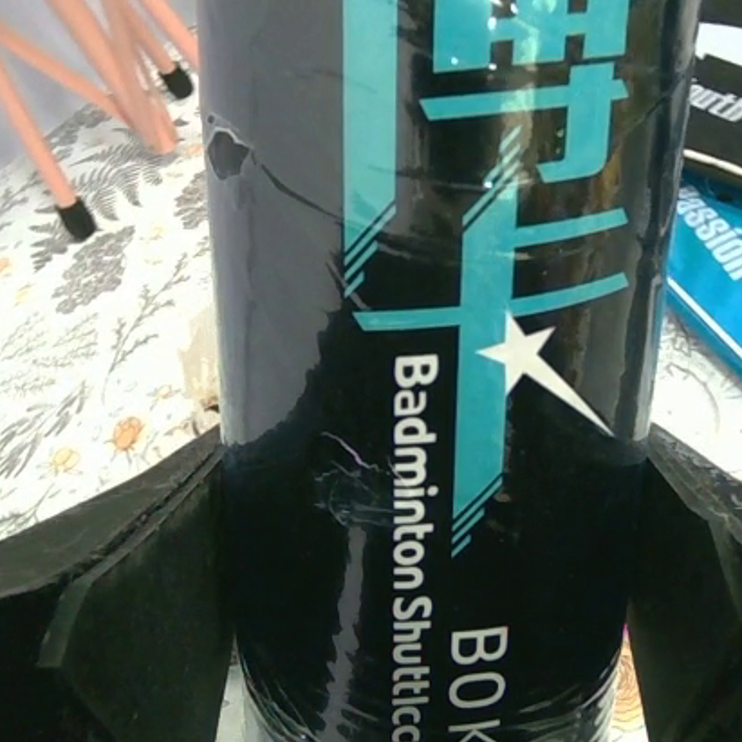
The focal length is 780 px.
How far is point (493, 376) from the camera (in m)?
0.09
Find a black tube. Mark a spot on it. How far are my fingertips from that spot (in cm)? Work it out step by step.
Where the fingertips would meet: pixel (445, 435), depth: about 14.9 cm
Black tube: pixel (445, 35), depth: about 7.5 cm
Forward = object depth - fingertip depth = 7.5 - 14.9 = -7.4 cm
Right of the fingertips: about 0.1 cm
Down from the fingertips: about -4.8 cm
Total distance = sqrt(forward^2 + right^2 + down^2) = sqrt((-7.4)^2 + 0.1^2 + (-4.8)^2) = 8.8 cm
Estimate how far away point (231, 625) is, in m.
0.11
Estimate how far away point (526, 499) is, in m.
0.09
